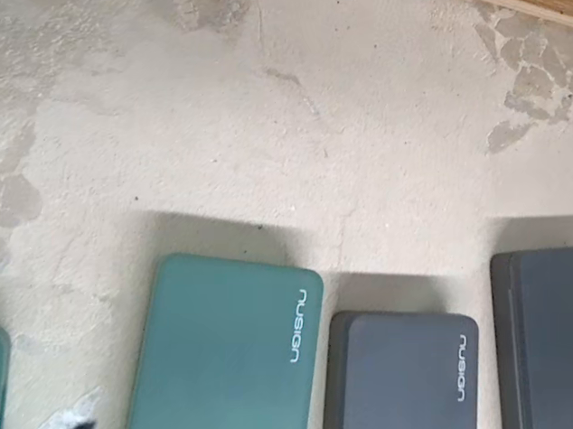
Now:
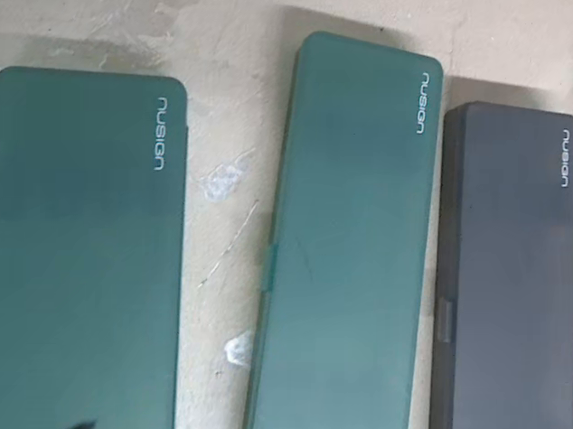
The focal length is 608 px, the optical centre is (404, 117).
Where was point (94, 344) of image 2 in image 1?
out of view
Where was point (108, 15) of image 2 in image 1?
out of view
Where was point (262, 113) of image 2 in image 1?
[110, 342]
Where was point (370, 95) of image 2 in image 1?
[235, 323]
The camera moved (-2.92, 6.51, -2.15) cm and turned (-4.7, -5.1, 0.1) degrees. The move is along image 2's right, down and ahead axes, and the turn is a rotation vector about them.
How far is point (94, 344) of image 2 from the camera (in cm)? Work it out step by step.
Match in image 1: out of view, so can't triangulate
Depth ≈ 21.9 cm
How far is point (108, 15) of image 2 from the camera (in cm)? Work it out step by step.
Match in image 1: out of view, so can't triangulate
Depth ≈ 25.8 cm
